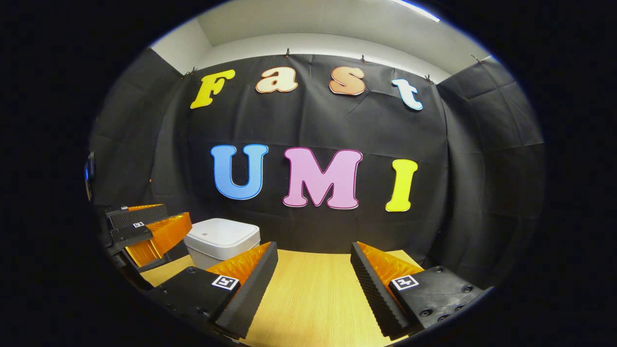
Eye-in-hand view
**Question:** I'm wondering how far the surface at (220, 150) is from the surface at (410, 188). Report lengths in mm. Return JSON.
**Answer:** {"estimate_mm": 990}

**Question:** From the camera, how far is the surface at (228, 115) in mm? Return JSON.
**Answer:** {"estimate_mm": 674}

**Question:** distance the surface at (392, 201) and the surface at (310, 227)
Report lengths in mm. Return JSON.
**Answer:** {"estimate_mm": 431}

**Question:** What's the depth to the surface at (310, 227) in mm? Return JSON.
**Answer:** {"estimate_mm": 712}

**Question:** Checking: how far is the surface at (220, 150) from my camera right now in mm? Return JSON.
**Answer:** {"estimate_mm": 691}

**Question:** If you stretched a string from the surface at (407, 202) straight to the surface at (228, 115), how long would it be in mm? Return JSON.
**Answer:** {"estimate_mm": 1051}

